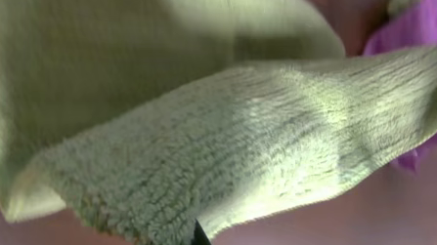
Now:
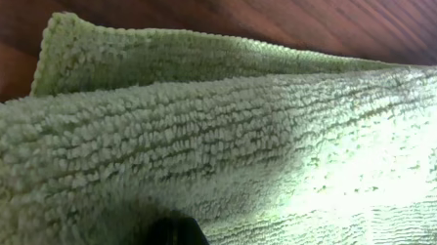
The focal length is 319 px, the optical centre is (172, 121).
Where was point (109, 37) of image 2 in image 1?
out of view
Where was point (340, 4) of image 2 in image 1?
out of view
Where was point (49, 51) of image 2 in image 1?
out of view
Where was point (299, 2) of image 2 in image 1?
out of view
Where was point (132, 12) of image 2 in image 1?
out of view
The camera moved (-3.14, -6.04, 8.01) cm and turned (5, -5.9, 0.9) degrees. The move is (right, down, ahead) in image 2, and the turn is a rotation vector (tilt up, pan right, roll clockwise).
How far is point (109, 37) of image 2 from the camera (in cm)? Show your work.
Match in image 1: out of view, so can't triangulate
Estimated depth ≈ 8.5 cm
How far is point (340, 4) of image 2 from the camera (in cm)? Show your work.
Match in image 1: out of view, so can't triangulate
Estimated depth ≈ 14.1 cm
